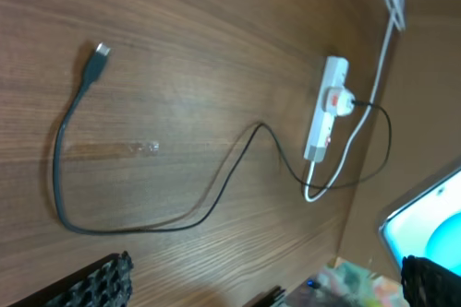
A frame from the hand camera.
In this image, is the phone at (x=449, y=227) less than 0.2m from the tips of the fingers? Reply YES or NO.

YES

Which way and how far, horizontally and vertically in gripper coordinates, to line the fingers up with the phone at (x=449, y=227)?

right by 0.099m, down by 0.032m

